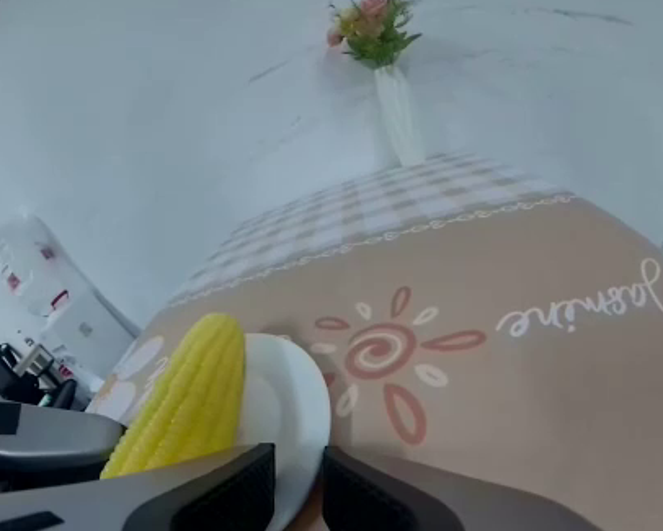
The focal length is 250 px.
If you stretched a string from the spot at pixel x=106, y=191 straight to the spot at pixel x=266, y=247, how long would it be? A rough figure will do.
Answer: ~28 inches
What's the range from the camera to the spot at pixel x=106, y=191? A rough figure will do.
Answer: Maybe 25 inches.
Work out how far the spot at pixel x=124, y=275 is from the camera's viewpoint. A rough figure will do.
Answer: Maybe 32 inches.
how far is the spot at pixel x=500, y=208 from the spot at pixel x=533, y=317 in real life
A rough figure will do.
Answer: The distance is about 7 inches.
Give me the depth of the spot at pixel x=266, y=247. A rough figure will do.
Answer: 15 inches from the camera.
